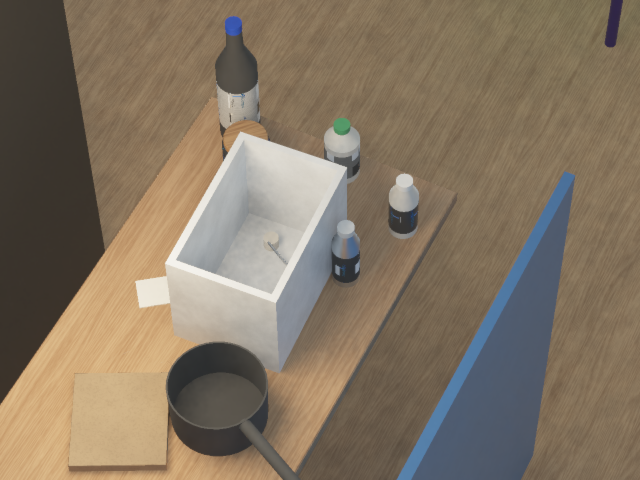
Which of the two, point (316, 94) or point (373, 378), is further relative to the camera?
point (316, 94)

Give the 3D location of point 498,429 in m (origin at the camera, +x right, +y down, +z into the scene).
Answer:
(0.332, 0.352, 3.833)

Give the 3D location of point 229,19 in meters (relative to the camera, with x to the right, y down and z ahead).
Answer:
(-0.158, -0.385, 3.604)

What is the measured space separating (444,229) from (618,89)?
23.44 inches

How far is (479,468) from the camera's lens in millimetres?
3800

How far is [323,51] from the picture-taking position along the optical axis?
503.3 cm

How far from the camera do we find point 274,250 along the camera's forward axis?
11.993 feet

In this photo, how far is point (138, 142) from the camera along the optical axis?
4.877 m

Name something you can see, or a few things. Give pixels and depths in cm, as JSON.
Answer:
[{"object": "tile", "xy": [153, 292], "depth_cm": 363.4}]

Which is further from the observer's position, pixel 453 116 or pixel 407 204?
pixel 453 116

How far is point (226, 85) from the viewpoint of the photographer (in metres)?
3.687

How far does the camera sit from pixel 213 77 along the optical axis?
16.369 feet

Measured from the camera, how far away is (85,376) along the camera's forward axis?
351.5 cm

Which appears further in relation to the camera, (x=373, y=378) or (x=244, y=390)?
(x=373, y=378)

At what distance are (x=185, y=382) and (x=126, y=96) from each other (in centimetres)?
157.8

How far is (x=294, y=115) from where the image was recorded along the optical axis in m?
4.919

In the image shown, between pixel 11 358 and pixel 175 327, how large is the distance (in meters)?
0.860

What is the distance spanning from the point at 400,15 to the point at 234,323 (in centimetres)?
180.6
